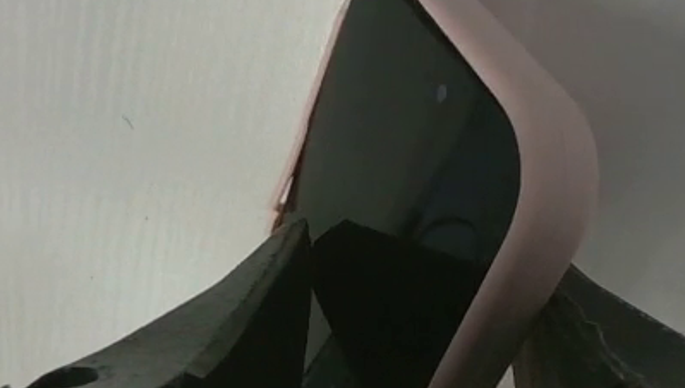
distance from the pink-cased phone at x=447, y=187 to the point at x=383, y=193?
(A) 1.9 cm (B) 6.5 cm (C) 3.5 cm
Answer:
A
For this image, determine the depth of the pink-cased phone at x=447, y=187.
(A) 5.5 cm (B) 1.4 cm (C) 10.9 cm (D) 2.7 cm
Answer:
C
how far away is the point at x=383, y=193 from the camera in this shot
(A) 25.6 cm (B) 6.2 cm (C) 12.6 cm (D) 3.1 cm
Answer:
C
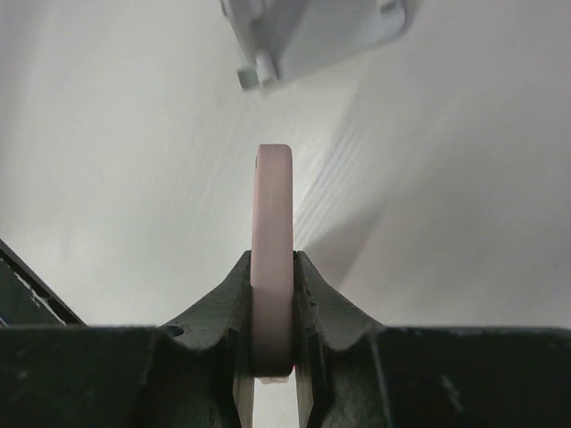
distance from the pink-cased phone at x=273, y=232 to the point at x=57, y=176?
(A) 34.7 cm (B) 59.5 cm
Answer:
A
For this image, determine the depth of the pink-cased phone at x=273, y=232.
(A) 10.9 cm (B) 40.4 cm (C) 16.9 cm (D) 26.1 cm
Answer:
A
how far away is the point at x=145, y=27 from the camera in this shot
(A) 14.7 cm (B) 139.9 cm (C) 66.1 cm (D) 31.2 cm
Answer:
D
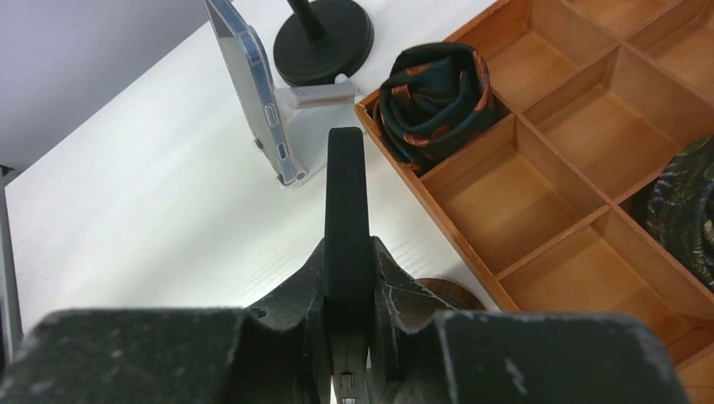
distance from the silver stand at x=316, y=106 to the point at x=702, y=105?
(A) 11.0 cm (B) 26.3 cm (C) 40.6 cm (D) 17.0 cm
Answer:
B
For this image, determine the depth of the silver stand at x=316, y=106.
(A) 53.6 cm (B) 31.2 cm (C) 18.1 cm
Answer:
B
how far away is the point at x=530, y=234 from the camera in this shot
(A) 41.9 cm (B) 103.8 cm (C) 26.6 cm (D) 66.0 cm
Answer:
C
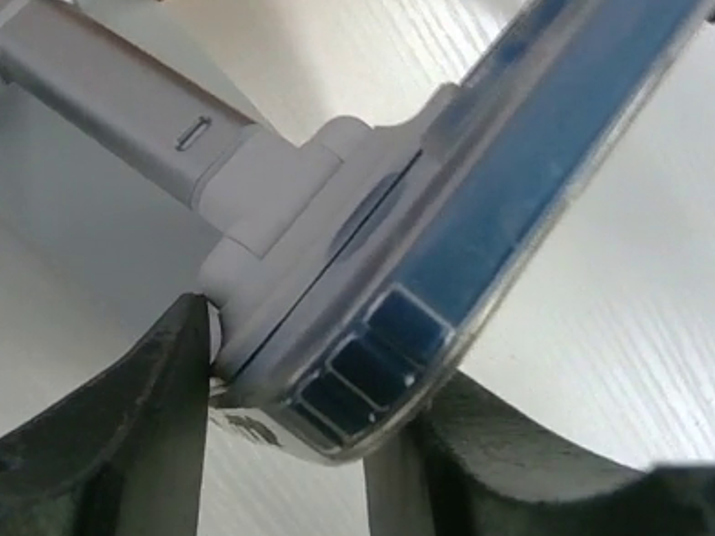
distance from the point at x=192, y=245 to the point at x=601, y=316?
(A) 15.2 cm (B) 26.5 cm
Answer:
A
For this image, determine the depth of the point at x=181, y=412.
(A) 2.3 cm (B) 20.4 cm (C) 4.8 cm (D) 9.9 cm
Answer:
D
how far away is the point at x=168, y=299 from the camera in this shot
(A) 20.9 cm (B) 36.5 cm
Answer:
A
